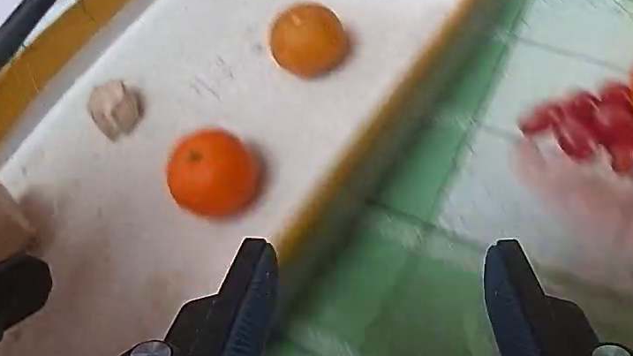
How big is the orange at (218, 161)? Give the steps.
Physical span ≈ 3.2 cm
Edges: (197, 213), (230, 133)
Span in the image = sqrt((230 - 197)^2 + (213 - 133)^2) = 87 px
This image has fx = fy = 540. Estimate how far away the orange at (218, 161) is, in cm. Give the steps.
Distance = focal length * physical span / span in the image = 540 * 3.2 / 87 = 19.9 cm
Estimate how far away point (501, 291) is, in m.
0.102
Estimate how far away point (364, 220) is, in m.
0.198
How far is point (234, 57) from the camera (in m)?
0.256
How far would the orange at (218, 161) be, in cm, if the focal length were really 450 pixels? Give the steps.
Distance = focal length * physical span / span in the image = 450 * 3.2 / 87 = 16.6 cm
